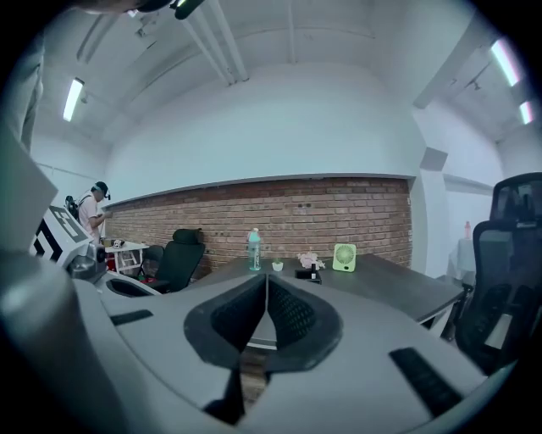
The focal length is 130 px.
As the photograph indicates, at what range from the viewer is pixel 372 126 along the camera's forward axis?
86.2 centimetres

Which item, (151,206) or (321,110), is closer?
(321,110)

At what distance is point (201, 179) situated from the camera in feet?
3.555

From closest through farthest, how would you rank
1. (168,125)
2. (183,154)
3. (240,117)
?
(240,117), (183,154), (168,125)

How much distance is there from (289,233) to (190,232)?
901mm

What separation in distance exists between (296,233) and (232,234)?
579 mm

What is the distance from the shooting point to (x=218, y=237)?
1166 mm

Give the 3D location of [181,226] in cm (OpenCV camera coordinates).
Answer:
(-98.7, 13.7, 125.3)

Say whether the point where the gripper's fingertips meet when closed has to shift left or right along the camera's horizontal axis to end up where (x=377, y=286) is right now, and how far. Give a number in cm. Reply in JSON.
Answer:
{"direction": "right", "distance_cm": 48.6}

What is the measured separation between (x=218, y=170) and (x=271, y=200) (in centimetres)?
53.9

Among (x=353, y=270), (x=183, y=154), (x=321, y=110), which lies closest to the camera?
(x=353, y=270)

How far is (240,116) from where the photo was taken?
1.067 m

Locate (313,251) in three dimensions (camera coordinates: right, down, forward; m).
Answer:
(0.362, 0.309, 1.015)

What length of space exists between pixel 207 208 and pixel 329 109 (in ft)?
5.018

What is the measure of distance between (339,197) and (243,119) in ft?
3.791

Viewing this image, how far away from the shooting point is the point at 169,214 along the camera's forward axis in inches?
51.10

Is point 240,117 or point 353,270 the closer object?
point 353,270

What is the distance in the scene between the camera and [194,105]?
47.44 inches

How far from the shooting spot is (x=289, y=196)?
1.085m

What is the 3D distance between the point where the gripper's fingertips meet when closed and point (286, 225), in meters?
0.975

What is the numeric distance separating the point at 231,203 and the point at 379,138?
1.511 m

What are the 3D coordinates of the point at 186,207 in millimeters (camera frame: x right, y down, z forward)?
(-919, -79, 1258)

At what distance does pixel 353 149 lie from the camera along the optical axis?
0.885 meters

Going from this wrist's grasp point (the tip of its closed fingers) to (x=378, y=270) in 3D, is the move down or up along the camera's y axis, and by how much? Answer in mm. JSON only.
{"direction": "down", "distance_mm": 277}

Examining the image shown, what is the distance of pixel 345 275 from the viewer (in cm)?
61.6

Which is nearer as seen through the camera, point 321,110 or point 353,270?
point 353,270

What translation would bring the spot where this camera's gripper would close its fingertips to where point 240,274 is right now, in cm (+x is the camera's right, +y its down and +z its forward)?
(-17.7, 31.0, 61.7)
